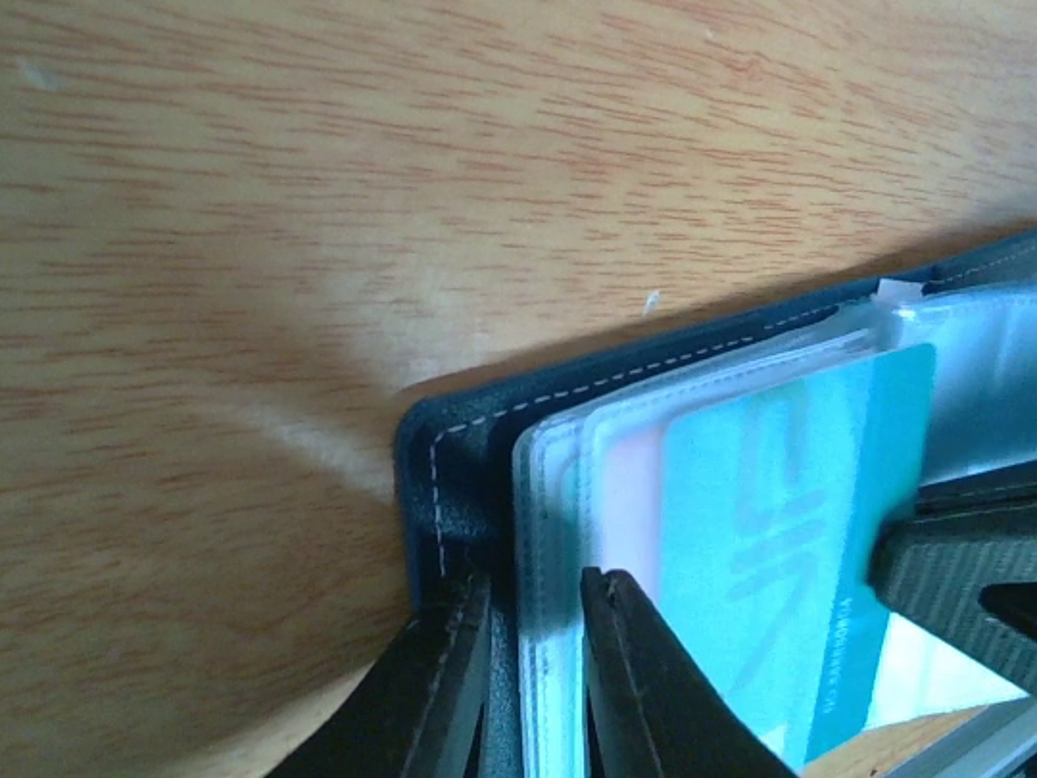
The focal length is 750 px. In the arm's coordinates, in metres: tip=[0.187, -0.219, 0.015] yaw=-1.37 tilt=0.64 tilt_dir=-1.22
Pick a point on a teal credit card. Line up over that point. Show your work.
Teal credit card: at (782, 477)
Where the gripper would land: (536, 612)
Gap right in the image ≈ 0.042 m
Gap up in the image ≈ 0.008 m
Image right, in the arm's axes = (cos(yaw), sin(yaw)) = (cos(-1.37), sin(-1.37)) = (0.199, -0.980)
Image up, in the arm's axes = (-sin(yaw), cos(yaw)) = (0.980, 0.199)
Move = gap right * image right + gap up * image up = 0.042 * (0.199, -0.980) + 0.008 * (0.980, 0.199) = (0.016, -0.040) m
Target = tip + move = (0.187, -0.219) + (0.016, -0.040) = (0.203, -0.259) m
Length of the move = sqrt(0.016^2 + (-0.040)^2) = 0.043 m
Already lined up (within 0.02 m)? 0.043 >= 0.02, so no
